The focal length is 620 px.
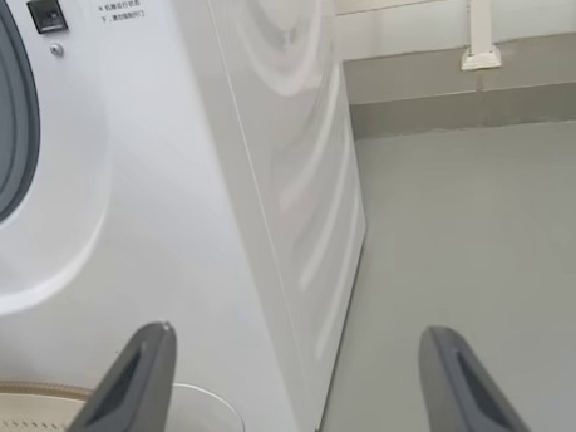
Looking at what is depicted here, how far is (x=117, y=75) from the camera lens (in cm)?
40.0

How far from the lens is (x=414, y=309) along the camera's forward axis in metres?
0.774

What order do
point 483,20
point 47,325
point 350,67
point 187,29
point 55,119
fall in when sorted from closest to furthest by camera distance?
point 187,29
point 55,119
point 47,325
point 483,20
point 350,67

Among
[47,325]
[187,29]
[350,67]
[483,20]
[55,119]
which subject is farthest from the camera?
[350,67]

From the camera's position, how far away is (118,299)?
20.37 inches

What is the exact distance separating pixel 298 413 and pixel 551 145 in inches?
27.85

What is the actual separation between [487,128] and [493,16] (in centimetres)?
27.3

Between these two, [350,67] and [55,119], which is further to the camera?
[350,67]

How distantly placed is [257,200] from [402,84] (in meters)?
0.784

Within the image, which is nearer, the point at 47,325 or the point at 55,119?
the point at 55,119

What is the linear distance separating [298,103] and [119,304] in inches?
9.57

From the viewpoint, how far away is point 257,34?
48.9 centimetres

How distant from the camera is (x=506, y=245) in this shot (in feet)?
2.770

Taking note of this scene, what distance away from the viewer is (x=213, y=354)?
530mm

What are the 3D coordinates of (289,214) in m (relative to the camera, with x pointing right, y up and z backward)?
(0.002, 0.001, -0.560)

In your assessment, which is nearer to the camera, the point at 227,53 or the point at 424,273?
the point at 227,53

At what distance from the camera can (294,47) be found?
1.896 ft

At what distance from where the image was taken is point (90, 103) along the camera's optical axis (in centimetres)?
43.3

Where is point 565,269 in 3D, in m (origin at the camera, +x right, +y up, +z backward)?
(0.347, -0.067, -0.779)

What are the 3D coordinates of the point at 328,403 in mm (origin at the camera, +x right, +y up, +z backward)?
(45, -206, -676)

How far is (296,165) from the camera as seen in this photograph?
23.05 inches

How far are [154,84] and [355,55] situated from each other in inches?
38.52

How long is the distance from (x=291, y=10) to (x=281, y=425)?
0.378 m
